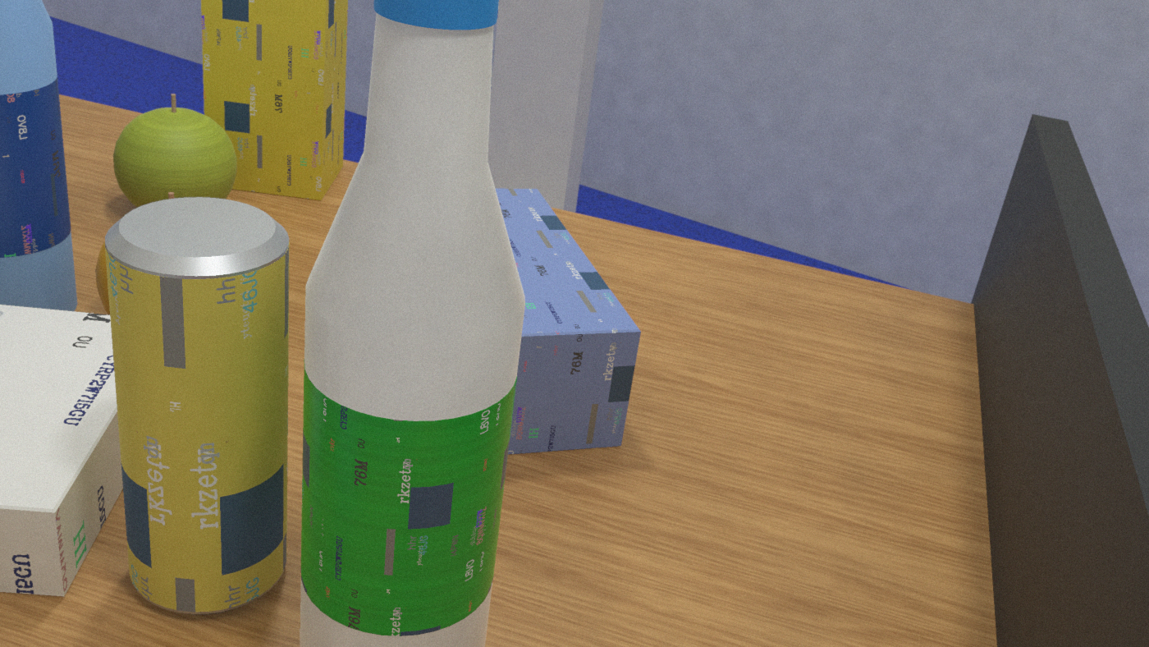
How far would I have to move to get from pixel (167, 429) to the can seen at (202, 399) in a straight line?
=> 1.6 centimeters
Please tell me the depth of the can seen at (202, 399) as seen from the camera.
[A] 14.1 centimeters
[B] 21.8 centimeters
[C] 33.6 centimeters
=> C
i need the depth for pixel (192, 608)
[A] 37.3 centimeters
[B] 19.1 centimeters
[C] 72.8 centimeters
=> A
From this vantage point, how far off is pixel (92, 325)?
[A] 77.6 centimeters
[B] 128.9 centimeters
[C] 46.7 centimeters
[D] 214.0 centimeters
=> C
For this image, determine the depth of pixel (928, 296).
[A] 126.1 centimeters
[B] 69.5 centimeters
=> B
